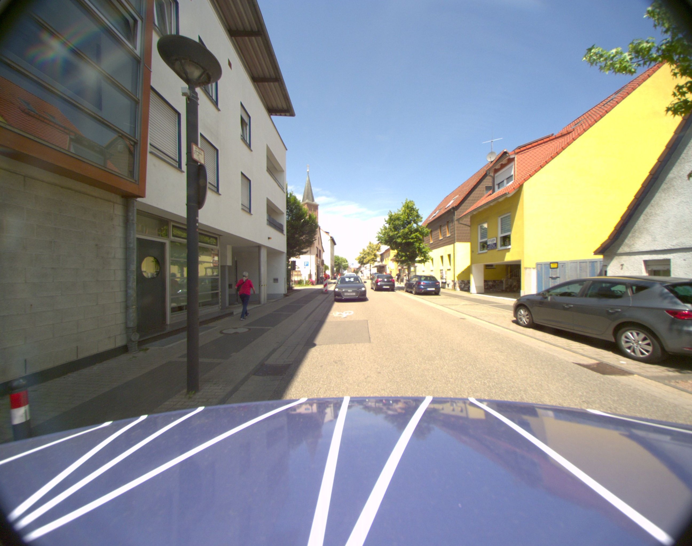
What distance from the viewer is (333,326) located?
7987 millimetres

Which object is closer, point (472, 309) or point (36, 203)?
point (36, 203)

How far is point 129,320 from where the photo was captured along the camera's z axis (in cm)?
453

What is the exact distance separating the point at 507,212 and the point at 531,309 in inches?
368

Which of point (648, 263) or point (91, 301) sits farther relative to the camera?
point (648, 263)

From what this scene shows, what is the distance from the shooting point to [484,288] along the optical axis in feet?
66.3

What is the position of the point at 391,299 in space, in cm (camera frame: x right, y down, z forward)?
(267, 144, 1480)

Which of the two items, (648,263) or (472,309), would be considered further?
(472,309)

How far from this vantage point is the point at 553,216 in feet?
39.7

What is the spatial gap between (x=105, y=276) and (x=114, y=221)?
1024 mm

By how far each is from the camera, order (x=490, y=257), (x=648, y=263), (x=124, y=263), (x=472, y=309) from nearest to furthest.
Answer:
(x=124, y=263) → (x=648, y=263) → (x=472, y=309) → (x=490, y=257)

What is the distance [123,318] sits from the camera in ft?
14.7

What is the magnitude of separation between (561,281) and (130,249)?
1480cm

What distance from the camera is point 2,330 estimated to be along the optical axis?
300 centimetres

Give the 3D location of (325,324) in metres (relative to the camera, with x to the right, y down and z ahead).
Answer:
(-0.75, 1.65, 8.22)

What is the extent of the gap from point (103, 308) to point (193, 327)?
114 inches

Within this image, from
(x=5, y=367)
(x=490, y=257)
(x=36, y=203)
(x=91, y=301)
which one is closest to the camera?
(x=5, y=367)

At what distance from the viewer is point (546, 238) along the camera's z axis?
478 inches

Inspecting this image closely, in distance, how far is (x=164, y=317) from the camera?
6.38m

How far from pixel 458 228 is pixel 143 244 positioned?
20352 mm

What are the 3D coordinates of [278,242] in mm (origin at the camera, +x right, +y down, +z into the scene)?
(-4085, -1989, 14438)

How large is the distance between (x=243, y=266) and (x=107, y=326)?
475 inches

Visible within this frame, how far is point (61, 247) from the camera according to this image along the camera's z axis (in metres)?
3.61
